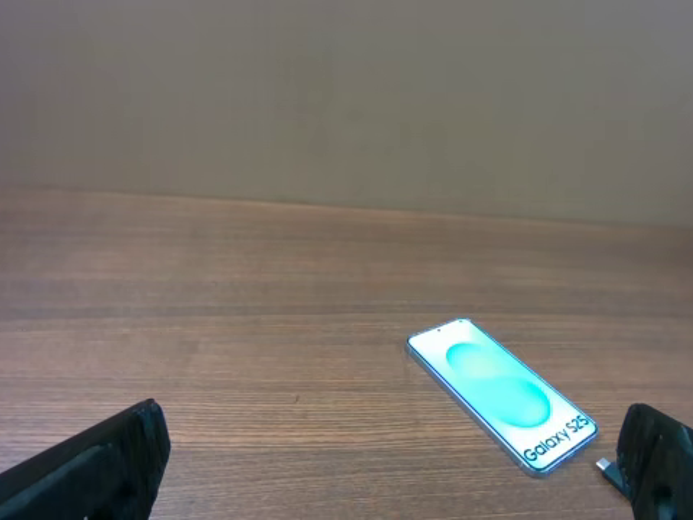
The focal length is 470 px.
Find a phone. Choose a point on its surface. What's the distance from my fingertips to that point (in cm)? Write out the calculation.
Where the fingertips would meet: at (396, 427), depth ≈ 9.5 cm
Phone: at (536, 423), depth ≈ 32.5 cm
Forward = object depth - fingertip depth = 32.5 - 9.5 = 23.0 cm
Right of the fingertips ≈ 9.5 cm
Down from the fingertips ≈ 7.9 cm
Straight-line distance = √(forward² + right² + down²) = √(23.0² + 9.5² + 7.9²) = 26.1 cm
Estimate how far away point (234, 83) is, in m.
0.524
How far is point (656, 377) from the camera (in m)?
0.395
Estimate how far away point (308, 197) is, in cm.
60.6
